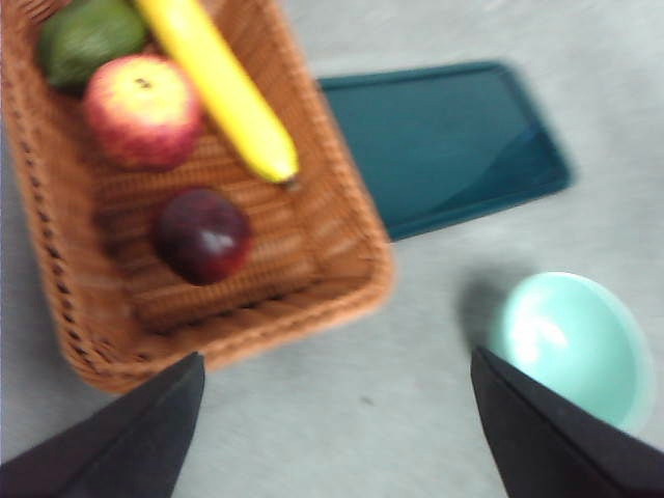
From the image, the width of the red-yellow apple at column 141, row 106 is estimated at 7 cm.
